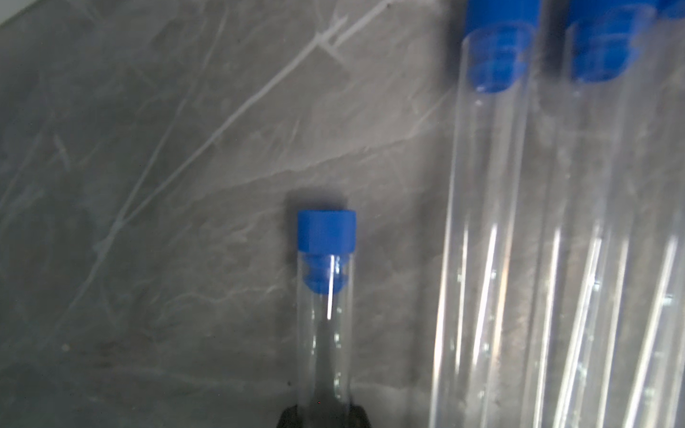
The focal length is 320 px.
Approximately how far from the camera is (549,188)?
8.5 cm

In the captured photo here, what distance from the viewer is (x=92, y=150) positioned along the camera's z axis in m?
0.099

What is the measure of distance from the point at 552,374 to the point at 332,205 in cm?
7.4

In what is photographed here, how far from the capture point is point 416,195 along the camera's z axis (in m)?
0.089

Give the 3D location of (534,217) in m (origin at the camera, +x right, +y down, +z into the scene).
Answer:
(0.050, 0.001, 0.086)

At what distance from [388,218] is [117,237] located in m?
0.085

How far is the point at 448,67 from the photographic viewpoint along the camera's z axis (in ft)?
0.287

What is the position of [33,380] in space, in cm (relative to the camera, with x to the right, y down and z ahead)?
(-10.8, 5.5, 10.4)

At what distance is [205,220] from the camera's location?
0.315 ft

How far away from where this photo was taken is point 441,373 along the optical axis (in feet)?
0.293

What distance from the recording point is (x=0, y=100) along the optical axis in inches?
4.03

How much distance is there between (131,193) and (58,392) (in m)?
0.072

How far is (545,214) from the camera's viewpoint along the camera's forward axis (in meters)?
0.086

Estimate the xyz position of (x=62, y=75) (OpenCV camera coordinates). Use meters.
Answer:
(-0.087, -0.040, 0.100)

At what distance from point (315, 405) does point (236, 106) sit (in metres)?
0.085

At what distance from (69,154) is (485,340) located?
13.7cm

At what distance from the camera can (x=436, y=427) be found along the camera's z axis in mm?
90

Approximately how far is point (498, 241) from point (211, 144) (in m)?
0.085
